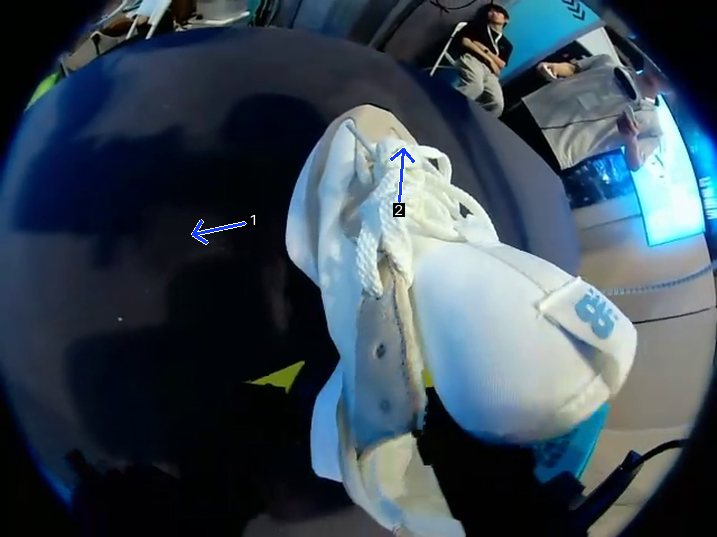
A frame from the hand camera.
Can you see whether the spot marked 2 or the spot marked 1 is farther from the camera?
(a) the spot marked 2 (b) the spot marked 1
b
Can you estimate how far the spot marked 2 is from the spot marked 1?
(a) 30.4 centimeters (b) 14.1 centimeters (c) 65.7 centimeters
b
